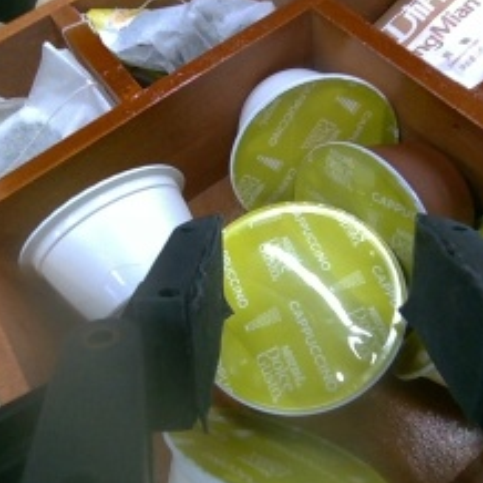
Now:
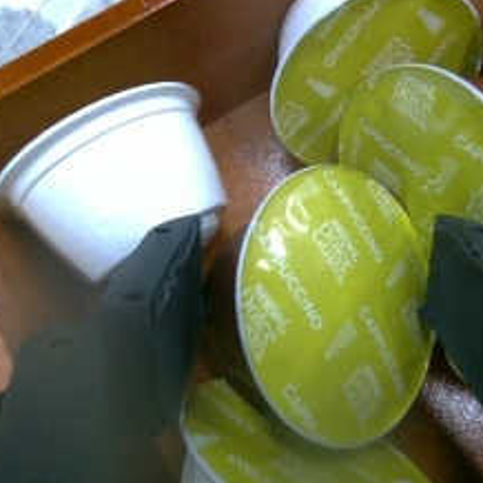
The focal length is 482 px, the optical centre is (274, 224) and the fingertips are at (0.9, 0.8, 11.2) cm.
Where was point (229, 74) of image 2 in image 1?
[201, 158]
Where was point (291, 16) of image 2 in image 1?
[244, 110]
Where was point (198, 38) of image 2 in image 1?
[172, 132]
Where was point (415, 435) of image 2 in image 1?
[369, 440]
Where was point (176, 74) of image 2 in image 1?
[158, 159]
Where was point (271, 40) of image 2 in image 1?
[232, 130]
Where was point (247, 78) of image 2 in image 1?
[216, 161]
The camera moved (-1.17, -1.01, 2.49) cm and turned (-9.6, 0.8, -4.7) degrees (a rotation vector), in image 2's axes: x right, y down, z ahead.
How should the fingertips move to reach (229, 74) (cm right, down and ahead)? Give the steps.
Same point in image 1: (201, 158)
Lens distortion: small
With the camera's turn undone = (201, 158) rotated by (9.6, -0.8, 4.7) degrees = (200, 66)
Disparity in x = 200 − 229 = -29 px
Pixels from centre = 200 − 274 = -74 px
Depth = (focal length × move right − pixels from centre × move ahead) / disparity = (482 × (-1.17) − (-74) × 2.49) / (-29) = (-563.94 − (-184.26)) / (-29) = -379.68 / (-29) = 13.1 cm
Right of the camera = (x − centre x) × depth / focal length = (229 − 274) × 13.1 / 482 = -1.2 cm
Down from the camera = (y − centre y) × depth / focal length = (74 − 224) × 13.1 / 482 = -4.1 cm
Offset = (right, down, depth) − fingertips = (-1.2, -4.1, 13.1) − (0.9, 0.8, 11.2) = (-2.1, -4.9, 1.9) cm
Between the fingers? no
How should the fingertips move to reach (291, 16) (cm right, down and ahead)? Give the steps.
Same point in image 1: (244, 110)
Lens distortion: small
With the camera's turn undone = (244, 110) rotated by (9.6, -0.8, 4.7) degrees = (249, 18)
Disparity in x = 249 − 291 = -42 px
Pixels from centre = 249 − 274 = -25 px
Depth = (focal length × move right − pixels from centre × move ahead) / disparity = (482 × (-1.17) − (-25) × 2.49) / (-42) = (-563.94 − (-62.25)) / (-42) = -501.69 / (-42) = 11.9 cm
Right of the camera = (x − centre x) × depth / focal length = (291 − 274) × 11.9 / 482 = 0.4 cm
Down from the camera = (y − centre y) × depth / focal length = (16 − 224) × 11.9 / 482 = -5.1 cm
Offset = (right, down, depth) − fingertips = (0.4, -5.1, 11.9) − (0.9, 0.8, 11.2) = (-0.5, -5.9, 0.7) cm
Between the fingers? no
